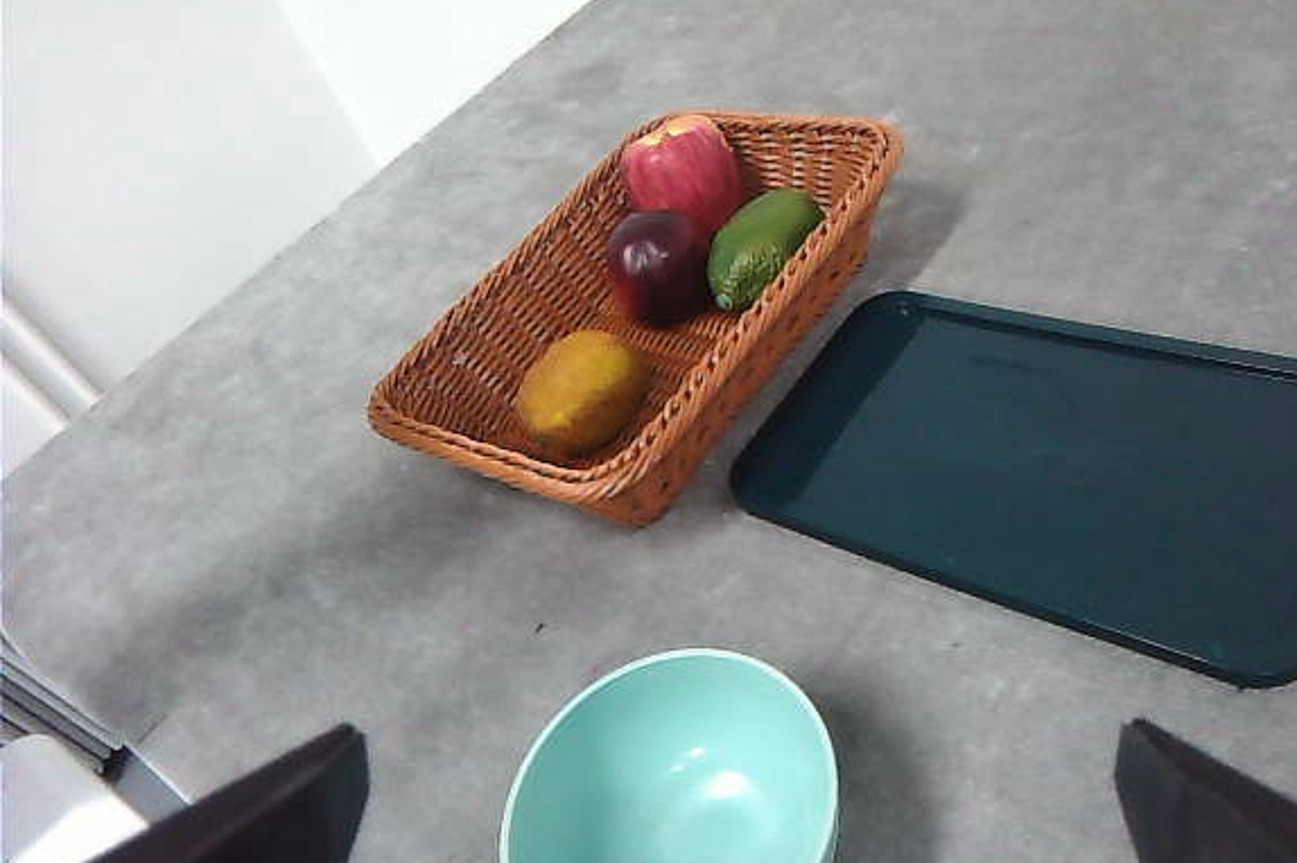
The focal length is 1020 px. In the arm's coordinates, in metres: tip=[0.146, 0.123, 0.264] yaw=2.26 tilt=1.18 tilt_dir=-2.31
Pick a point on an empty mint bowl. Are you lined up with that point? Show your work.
Empty mint bowl: at (669, 821)
Spot straight below the gripper: below the image
Offset right in the image ≈ -0.106 m
Offset up in the image ≈ 0.124 m
Image right, in the arm's axes = (cos(yaw), sin(yaw)) = (cos(2.26), sin(2.26)) = (-0.636, 0.772)
Image up, in the arm's axes = (-sin(yaw), cos(yaw)) = (-0.772, -0.636)
Move = offset right · image right + offset up · image up = -0.106 · (-0.636, 0.772) + 0.124 · (-0.772, -0.636) = (-0.028, -0.161) m
Target = tip + move = (0.146, 0.123) + (-0.028, -0.161) = (0.118, -0.038) m
Length of the move = √((-0.028)² + (-0.161)²) = 0.163 m
Lined up (within 0.02 m)? 0.163 ≥ 0.02, so no
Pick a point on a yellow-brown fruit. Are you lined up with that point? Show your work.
Yellow-brown fruit: at (581, 389)
Spot straight below the gripper: below the image
Offset right in the image ≈ -0.144 m
Offset up in the image ≈ 0.336 m
Image right, in the arm's axes = (cos(yaw), sin(yaw)) = (cos(2.26), sin(2.26)) = (-0.636, 0.772)
Image up, in the arm's axes = (-sin(yaw), cos(yaw)) = (-0.772, -0.636)
Move = offset right · image right + offset up · image up = -0.144 · (-0.636, 0.772) + 0.336 · (-0.772, -0.636) = (-0.168, -0.325) m
Target = tip + move = (0.146, 0.123) + (-0.168, -0.325) = (-0.022, -0.202) m
Length of the move = √((-0.168)² + (-0.325)²) = 0.366 m
Lined up (within 0.02 m)? 0.366 ≥ 0.02, so no
